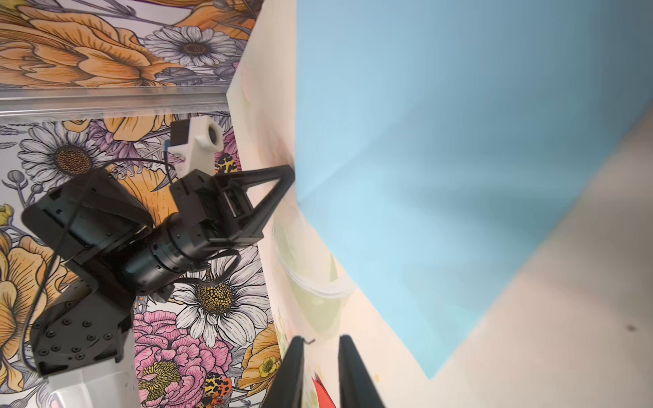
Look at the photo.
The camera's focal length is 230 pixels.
The blue paper near (441,158) — depth? No need to be exact. Spell it out. Answer: Ten centimetres.
Camera-to-point (406,336) range? No need to be exact. Spell it out. Answer: Fifteen centimetres.
What's the length of the vector from the blue paper near (441,158) to point (359,292)? No need to be exact. Spell it out. Answer: Thirteen centimetres.
how far is point (385,228) from point (499,389) in real life
No need to be exact. Spell it out. Answer: Nine centimetres.
Is point (519,270) at less than 20 centimetres from the camera? Reply YES or NO. Answer: YES.
which is deeper point (385,228) or point (100,230) Answer: Point (100,230).
